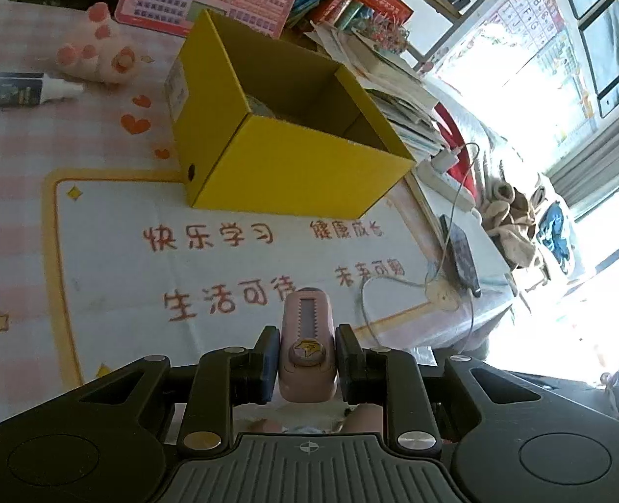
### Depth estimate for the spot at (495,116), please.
Maybe 170.4 cm.

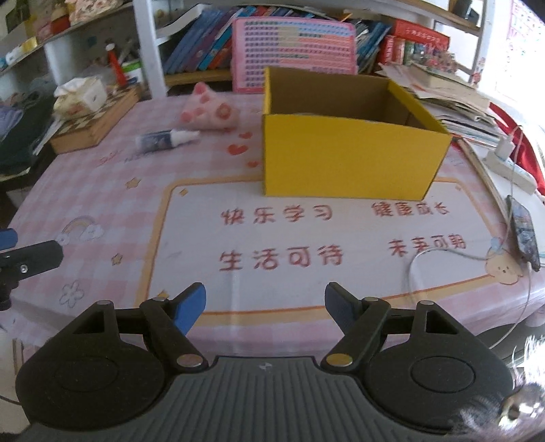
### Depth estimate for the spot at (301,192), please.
Maybe 32.5 cm.

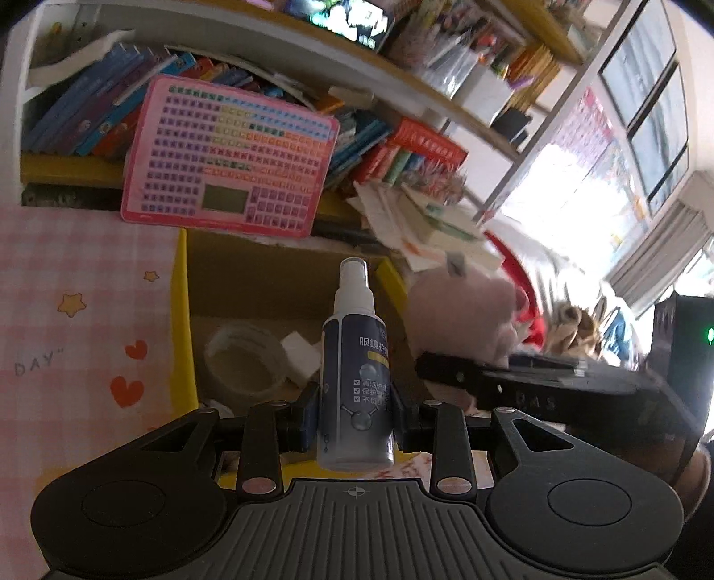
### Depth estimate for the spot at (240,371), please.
Maybe 32.5 cm.

